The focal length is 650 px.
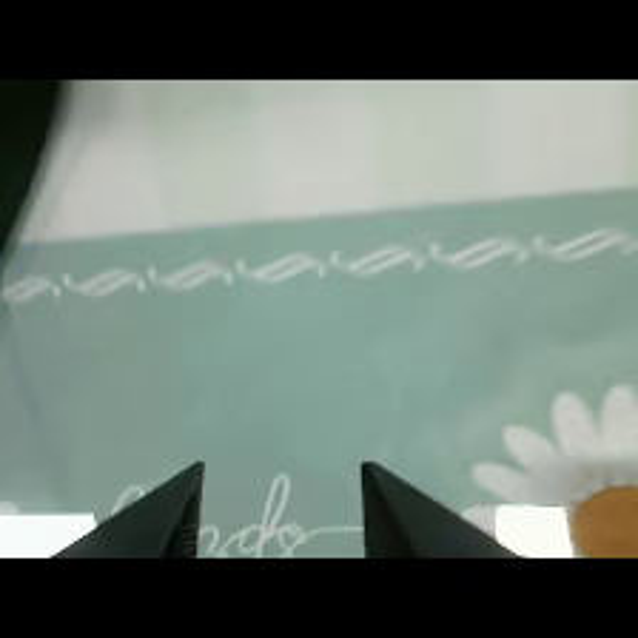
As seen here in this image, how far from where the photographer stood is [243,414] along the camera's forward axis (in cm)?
28.6

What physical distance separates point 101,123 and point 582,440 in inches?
8.98

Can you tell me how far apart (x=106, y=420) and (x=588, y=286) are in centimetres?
20.9

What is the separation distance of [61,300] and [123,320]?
2.8 centimetres

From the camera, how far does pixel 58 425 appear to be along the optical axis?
11.90 inches

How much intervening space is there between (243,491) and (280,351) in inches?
2.82

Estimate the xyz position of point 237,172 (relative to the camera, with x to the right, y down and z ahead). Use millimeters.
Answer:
(-15, -70, 252)

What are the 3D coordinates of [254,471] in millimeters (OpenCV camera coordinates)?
(-10, 53, 296)

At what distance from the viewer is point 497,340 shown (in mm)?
256

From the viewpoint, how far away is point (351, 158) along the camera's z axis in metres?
0.24

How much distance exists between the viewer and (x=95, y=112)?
251 millimetres

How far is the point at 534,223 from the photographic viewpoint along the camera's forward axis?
241 mm

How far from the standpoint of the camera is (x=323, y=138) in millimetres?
243

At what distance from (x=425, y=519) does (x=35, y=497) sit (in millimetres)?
230

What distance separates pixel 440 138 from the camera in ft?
0.78

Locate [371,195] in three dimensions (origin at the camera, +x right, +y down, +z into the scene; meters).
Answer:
(0.036, -0.060, 0.247)

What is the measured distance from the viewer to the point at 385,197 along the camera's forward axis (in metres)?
0.25

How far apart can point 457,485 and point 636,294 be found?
10.3 centimetres
